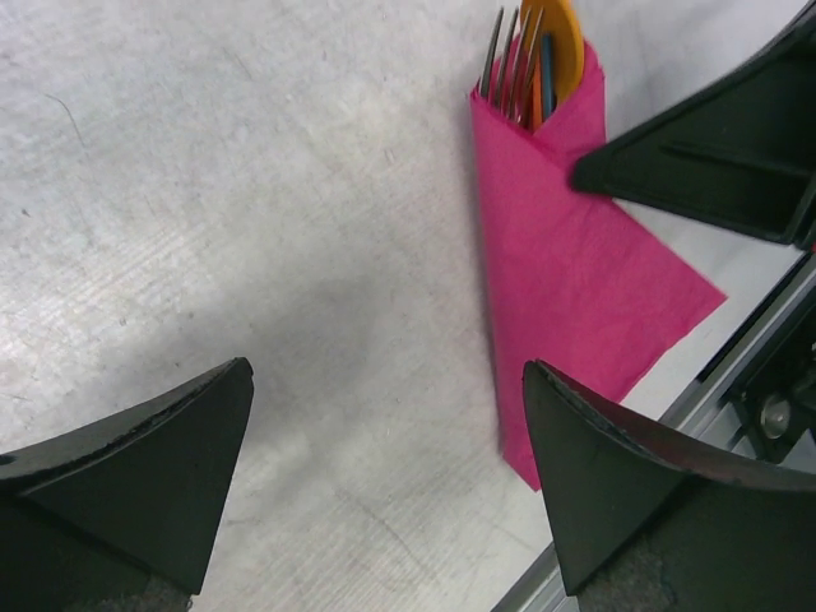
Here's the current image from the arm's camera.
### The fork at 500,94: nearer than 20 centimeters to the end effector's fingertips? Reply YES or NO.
YES

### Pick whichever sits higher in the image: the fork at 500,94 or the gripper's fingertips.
the fork at 500,94

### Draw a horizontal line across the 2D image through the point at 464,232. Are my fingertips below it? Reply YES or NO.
YES

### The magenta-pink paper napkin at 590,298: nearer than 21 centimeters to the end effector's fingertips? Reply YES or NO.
YES

